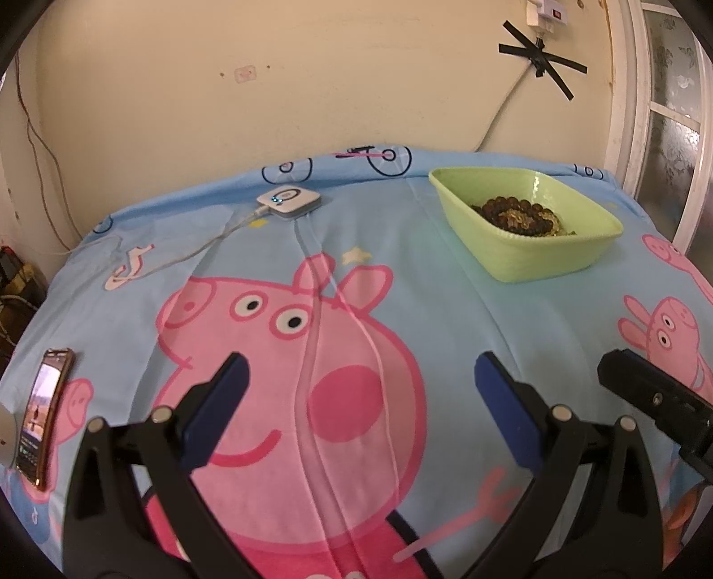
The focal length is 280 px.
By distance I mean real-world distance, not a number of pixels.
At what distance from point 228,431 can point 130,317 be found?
0.183 metres

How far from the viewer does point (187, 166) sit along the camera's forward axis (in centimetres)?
38.2

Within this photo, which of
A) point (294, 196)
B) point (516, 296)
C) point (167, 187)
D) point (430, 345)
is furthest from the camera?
point (167, 187)

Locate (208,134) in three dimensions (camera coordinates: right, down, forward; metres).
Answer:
(-0.244, -0.253, 0.355)

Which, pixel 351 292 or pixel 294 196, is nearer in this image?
pixel 351 292

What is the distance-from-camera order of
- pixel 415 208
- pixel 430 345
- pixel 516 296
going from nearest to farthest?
pixel 430 345, pixel 516 296, pixel 415 208

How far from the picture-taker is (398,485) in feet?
0.350

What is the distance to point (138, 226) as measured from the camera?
1.255 feet

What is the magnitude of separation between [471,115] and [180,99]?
1.591ft

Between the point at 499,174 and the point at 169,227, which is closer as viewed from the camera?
the point at 499,174

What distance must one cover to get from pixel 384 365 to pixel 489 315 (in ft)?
0.277

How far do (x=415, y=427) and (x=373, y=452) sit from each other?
0.99 inches

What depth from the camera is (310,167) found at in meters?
0.378

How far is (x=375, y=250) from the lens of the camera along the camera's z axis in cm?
25.3

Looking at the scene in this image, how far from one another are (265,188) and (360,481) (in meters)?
0.394

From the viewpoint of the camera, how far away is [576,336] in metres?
0.153

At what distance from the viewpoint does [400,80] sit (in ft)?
1.088

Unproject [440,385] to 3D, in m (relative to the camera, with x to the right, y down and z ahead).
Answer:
(0.047, 0.055, 0.147)

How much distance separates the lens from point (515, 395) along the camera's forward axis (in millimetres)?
72

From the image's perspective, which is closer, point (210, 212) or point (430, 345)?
point (430, 345)

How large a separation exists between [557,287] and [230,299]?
11.11 inches

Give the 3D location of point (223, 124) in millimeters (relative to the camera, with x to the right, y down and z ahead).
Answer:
(-215, -262, 350)

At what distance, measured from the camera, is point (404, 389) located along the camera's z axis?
14.8 centimetres
